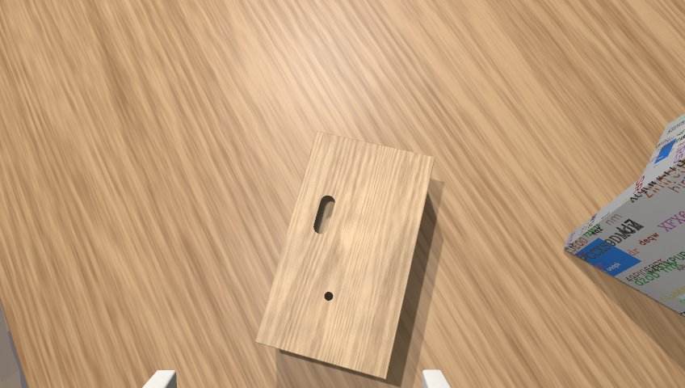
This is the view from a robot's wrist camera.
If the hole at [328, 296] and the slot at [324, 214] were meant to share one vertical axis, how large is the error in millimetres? 62
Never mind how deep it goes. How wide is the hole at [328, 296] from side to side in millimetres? 7
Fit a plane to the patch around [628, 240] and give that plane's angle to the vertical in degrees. 16
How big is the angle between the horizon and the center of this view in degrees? 74
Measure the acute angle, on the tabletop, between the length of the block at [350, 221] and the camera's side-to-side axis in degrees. 75
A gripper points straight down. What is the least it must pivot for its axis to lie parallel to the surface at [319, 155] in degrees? 90
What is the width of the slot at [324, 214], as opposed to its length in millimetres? 12
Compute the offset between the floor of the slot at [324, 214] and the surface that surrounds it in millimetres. 18
